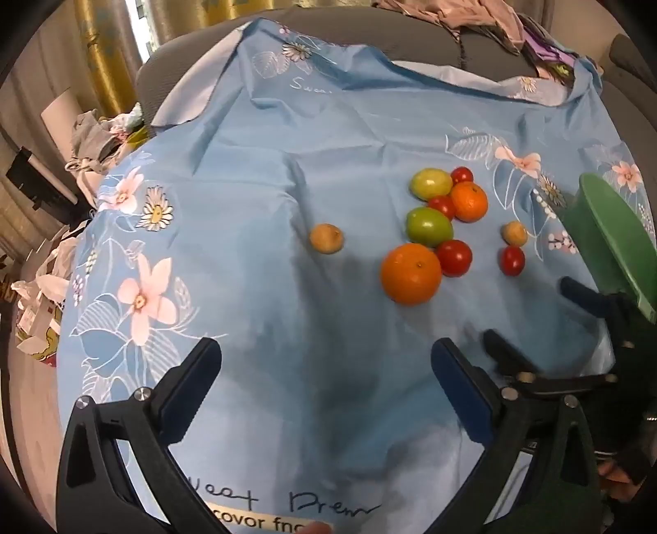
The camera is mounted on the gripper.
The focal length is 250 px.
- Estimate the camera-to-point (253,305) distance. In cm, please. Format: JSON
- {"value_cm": 18.6}
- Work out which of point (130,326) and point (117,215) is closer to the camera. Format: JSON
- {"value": "point (130,326)"}
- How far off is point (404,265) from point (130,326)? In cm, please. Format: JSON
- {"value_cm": 24.2}
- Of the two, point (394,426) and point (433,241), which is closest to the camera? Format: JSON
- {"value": "point (394,426)"}
